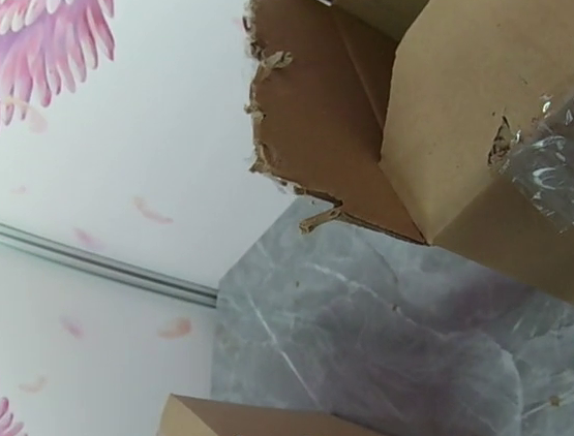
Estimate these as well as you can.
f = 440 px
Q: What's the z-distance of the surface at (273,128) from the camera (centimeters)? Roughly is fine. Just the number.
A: 14
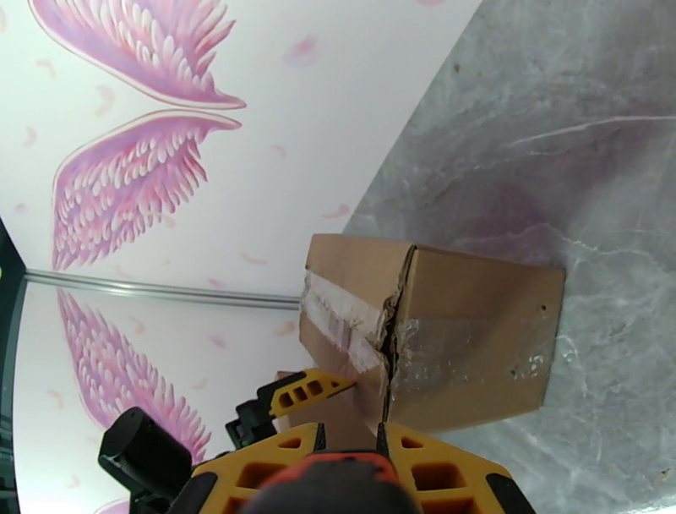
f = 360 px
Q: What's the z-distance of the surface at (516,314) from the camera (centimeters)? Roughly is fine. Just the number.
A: 24
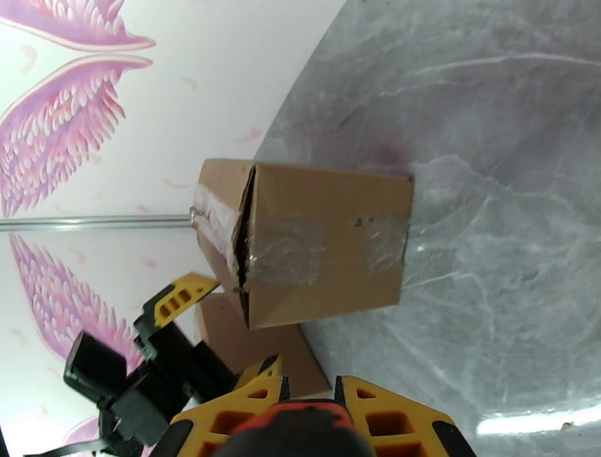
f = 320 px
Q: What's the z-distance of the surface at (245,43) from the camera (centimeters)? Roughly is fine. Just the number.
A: 43
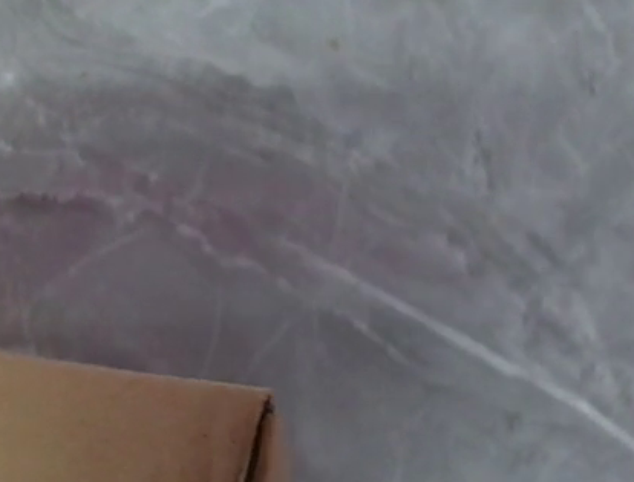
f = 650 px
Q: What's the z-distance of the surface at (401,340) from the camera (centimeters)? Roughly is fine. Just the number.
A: 28
